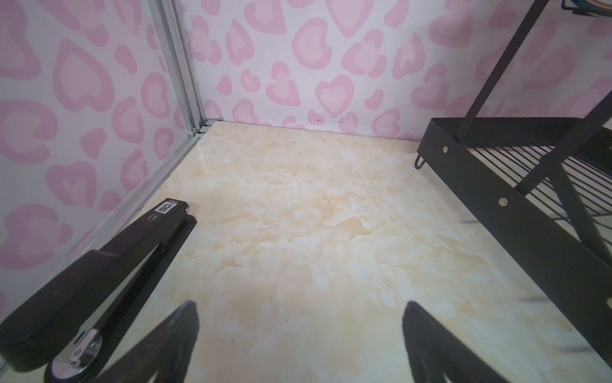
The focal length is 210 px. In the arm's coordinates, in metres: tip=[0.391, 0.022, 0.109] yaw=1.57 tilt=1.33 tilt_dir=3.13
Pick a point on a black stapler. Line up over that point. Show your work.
Black stapler: at (64, 331)
Going straight down, the gripper lands at: (289, 375)
Offset right in the picture ≈ -0.140 m
Offset up in the picture ≈ 0.010 m
Picture right, in the arm's axes = (cos(yaw), sin(yaw)) = (cos(1.57), sin(1.57)) = (0.001, 1.000)
Picture up, in the arm's axes = (-sin(yaw), cos(yaw)) = (-1.000, 0.001)
Move = offset right * picture right + offset up * picture up = -0.140 * (0.001, 1.000) + 0.010 * (-1.000, 0.001) = (-0.010, -0.140) m
New position = tip + move = (0.391, 0.022) + (-0.010, -0.140) = (0.381, -0.118) m
Length of the move = sqrt((-0.010)^2 + (-0.140)^2) = 0.140 m
Lined up before the move (within 0.02 m)? 0.140 >= 0.02, so no
